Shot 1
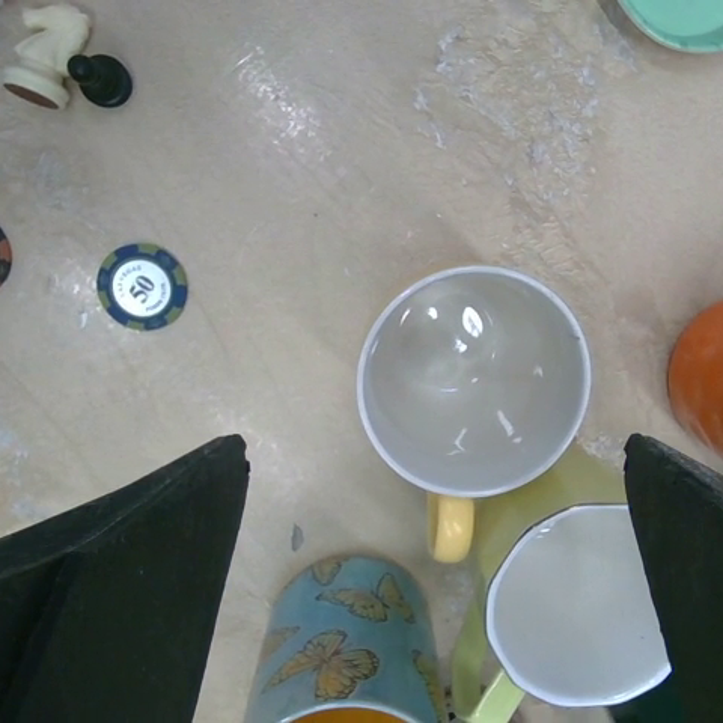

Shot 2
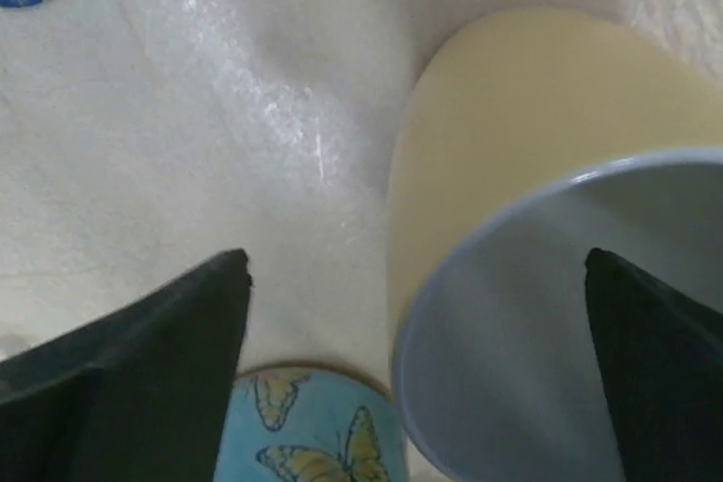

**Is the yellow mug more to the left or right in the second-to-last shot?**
right

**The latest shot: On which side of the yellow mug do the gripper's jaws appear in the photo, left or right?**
left

